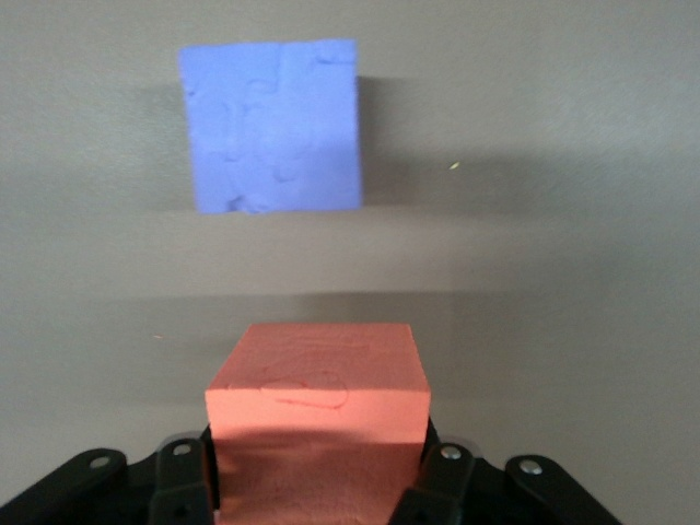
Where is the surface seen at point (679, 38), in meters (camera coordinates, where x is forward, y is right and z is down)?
(0.197, 0.153, -0.107)

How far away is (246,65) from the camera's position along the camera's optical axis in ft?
0.48

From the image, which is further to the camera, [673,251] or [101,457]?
[673,251]

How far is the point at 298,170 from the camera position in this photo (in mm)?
156

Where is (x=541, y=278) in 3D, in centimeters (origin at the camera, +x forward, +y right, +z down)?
(22.7, 10.1, 0.6)

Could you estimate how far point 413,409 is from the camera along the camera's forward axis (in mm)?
119

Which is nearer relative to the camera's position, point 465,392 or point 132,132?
point 132,132

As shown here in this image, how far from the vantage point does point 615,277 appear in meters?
0.23

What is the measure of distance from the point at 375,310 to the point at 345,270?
0.03m

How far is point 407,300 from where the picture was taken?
0.23m

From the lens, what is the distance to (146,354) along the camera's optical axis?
237 millimetres

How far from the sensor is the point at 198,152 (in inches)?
6.05

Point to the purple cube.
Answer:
(271, 126)

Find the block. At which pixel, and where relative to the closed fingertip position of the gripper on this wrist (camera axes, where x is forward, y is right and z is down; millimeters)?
(317,421), offset (-45, 0, -19)

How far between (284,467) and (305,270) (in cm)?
11.7

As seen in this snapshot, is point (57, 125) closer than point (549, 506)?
No

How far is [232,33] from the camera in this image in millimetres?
197

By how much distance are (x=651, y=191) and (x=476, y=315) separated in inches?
4.28

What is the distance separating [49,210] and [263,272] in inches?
4.47
